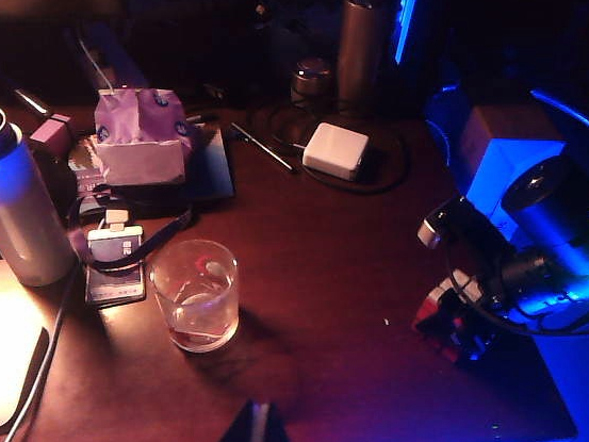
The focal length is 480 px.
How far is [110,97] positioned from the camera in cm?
65.4

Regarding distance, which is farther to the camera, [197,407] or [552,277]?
[197,407]

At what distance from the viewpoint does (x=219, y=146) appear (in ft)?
2.313

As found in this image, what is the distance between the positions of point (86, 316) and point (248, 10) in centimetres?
60.3

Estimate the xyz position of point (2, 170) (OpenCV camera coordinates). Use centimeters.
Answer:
(-25.4, -4.4, 43.0)

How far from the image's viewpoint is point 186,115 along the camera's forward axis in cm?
76.2

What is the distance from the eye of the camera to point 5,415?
443mm

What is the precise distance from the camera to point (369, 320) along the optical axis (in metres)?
0.534

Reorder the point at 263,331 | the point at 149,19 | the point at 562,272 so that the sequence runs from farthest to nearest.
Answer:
the point at 149,19, the point at 263,331, the point at 562,272

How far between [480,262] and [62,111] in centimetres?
64.8

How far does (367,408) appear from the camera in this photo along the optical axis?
469 millimetres

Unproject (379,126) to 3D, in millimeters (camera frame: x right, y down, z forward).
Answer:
(137, -153, 773)

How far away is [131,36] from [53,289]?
0.537 m

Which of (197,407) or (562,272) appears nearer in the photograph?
(562,272)

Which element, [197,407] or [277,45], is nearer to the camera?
[197,407]

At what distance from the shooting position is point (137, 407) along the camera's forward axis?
0.462 m

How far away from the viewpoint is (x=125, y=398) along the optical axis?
1.529 feet

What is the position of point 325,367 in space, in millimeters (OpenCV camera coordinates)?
(32, 150, 495)

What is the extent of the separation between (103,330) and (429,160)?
0.499 m

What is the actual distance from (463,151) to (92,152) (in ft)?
1.890

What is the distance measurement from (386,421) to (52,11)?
2.172 feet

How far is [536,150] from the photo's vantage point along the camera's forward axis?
2.402 feet

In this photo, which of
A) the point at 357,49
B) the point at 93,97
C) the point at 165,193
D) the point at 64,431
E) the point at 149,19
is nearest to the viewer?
the point at 64,431
